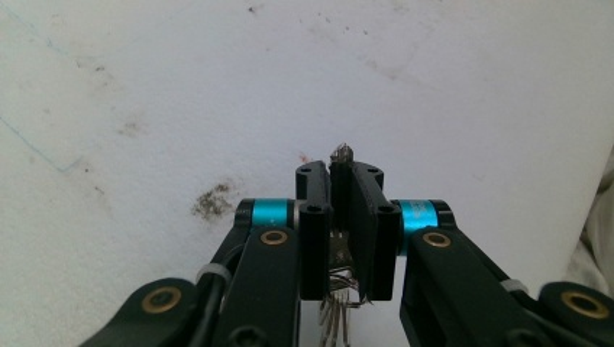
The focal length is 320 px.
In the real world, how wide is the dark stain at (212, 207) (mm)? No need to be exact. Tell me briefly.
Roughly 20 millimeters.
